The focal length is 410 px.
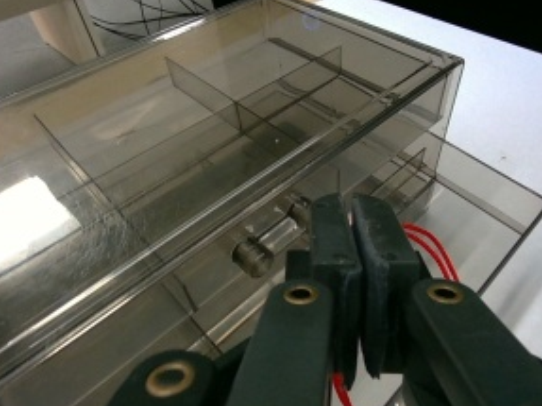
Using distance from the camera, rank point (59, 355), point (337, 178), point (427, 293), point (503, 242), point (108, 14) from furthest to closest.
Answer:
1. point (108, 14)
2. point (503, 242)
3. point (337, 178)
4. point (59, 355)
5. point (427, 293)

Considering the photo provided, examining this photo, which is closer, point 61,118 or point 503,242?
point 61,118

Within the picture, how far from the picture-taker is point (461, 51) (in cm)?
38.7

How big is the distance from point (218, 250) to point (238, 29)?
0.539ft

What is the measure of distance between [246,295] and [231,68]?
143mm

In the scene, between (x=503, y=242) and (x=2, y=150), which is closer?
(x=2, y=150)

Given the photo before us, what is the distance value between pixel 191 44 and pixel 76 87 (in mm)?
65

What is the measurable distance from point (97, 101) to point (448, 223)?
21.1 centimetres

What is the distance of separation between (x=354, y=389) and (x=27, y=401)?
134 mm

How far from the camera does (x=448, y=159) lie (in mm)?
205

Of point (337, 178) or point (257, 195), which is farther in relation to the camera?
point (337, 178)

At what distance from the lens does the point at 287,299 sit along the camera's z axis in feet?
0.231

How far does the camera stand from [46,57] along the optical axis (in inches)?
69.69

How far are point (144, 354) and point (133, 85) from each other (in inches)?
5.51

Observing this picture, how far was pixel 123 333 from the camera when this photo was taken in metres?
0.125

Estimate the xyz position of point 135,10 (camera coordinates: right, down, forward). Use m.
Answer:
(-0.621, -0.890, 1.953)

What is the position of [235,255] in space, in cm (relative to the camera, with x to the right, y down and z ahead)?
(-1.2, 1.8, 14.0)

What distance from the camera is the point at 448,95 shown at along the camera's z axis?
0.625 feet

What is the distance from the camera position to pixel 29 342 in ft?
0.354

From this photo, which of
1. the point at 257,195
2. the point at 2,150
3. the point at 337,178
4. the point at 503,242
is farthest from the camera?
the point at 503,242

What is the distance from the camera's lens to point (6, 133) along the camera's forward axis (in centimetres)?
19.5

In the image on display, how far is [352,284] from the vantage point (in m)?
0.076

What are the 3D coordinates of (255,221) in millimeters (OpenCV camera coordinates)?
(-5, 6, 137)
